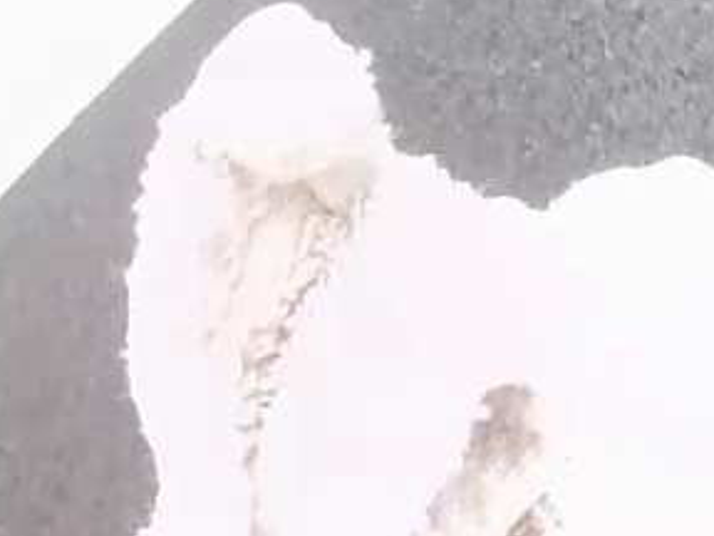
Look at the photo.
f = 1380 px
the point at (162, 33) minus the point at (628, 18) depth:
13.1 cm.
depth of the point at (43, 70):
50.0 cm.
the point at (105, 294) behind the point at (658, 120) (depth):
9.1 cm.
estimated depth of the point at (117, 522):
33.0 cm.
the point at (502, 135) observed depth:
32.2 cm.
Euclidean the point at (162, 33)–the point at (628, 18):
18.6 cm.
